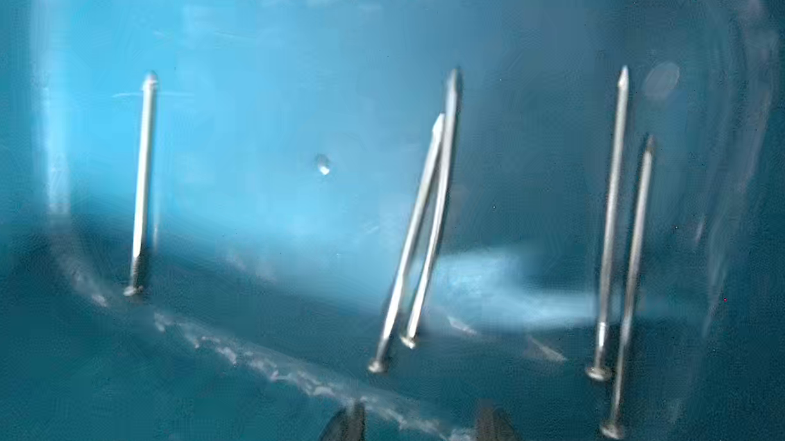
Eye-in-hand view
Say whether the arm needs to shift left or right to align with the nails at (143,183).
Left.
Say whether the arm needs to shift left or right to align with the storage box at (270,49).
Left.
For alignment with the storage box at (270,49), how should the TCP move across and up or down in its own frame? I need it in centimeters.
Left by 4.5 centimeters, up by 6.2 centimeters.
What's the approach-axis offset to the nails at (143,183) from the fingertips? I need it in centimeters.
7.2 centimeters.
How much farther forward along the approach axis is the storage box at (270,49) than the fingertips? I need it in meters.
0.070 meters.
